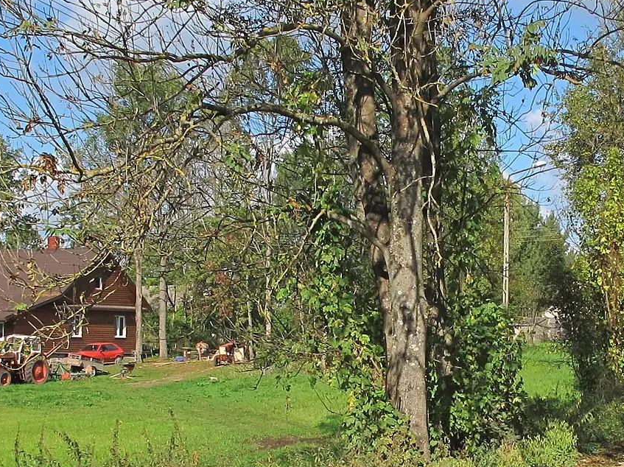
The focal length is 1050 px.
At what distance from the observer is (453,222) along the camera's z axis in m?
14.0

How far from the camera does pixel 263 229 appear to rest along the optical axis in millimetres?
11417

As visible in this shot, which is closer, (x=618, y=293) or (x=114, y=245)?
(x=114, y=245)

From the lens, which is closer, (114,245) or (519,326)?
(114,245)

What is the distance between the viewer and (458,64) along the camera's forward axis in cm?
1278

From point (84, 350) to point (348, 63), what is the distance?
42664 millimetres

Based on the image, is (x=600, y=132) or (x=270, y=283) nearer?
(x=270, y=283)

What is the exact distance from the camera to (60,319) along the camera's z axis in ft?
32.6

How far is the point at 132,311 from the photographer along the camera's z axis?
58.5m

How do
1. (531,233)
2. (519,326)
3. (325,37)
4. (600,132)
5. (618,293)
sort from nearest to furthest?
(325,37), (519,326), (618,293), (600,132), (531,233)

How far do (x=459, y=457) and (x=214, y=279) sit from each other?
4.09 metres

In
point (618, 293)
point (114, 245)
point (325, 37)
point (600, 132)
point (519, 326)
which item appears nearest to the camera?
point (114, 245)

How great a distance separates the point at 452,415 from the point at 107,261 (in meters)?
5.56

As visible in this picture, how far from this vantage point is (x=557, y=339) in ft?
89.2

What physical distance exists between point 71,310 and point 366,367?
13.1 feet

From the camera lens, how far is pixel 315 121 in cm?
1151

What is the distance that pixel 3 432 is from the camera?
77.1 feet

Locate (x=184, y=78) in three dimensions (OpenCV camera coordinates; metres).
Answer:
(-1.28, -1.57, 11.18)

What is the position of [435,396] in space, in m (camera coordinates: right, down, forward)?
(1.64, 2.17, 13.71)

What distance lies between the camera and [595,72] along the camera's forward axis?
12534 mm

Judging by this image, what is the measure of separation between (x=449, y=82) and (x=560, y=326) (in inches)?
600

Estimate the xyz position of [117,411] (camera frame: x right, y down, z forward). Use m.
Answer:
(-5.13, 4.75, 28.16)

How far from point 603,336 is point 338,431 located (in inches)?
540
